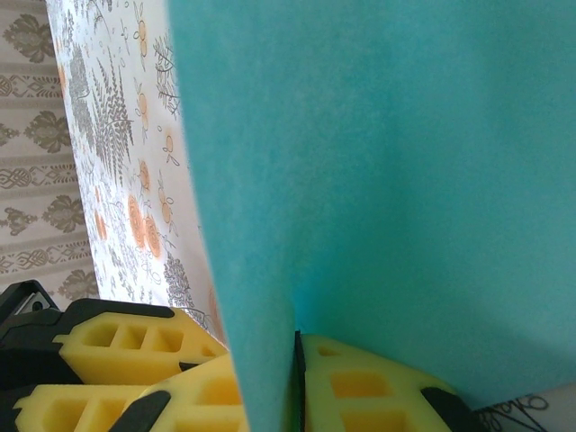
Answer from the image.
> Exercise: find the lateral displacement from the fingertips to the thin creased turquoise-blue paper sheet @ (382, 146). Report lengths in cm.
1.6 right
